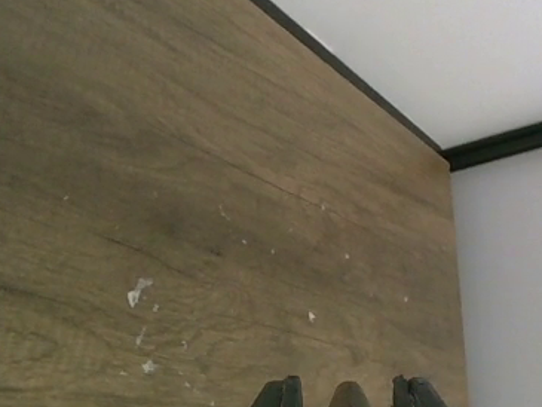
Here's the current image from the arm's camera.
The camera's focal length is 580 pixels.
- Can you tell me which is farther away, the point at (276, 144) or the point at (135, 317)?
- The point at (276, 144)
- Give the depth of the point at (40, 269) relative to the camera. In centimeters, please. No need to be exact.
- 33 centimetres
- In this picture, how far from the camera is the point at (376, 98) (centimeters)? No need to be exact.
- 74 centimetres
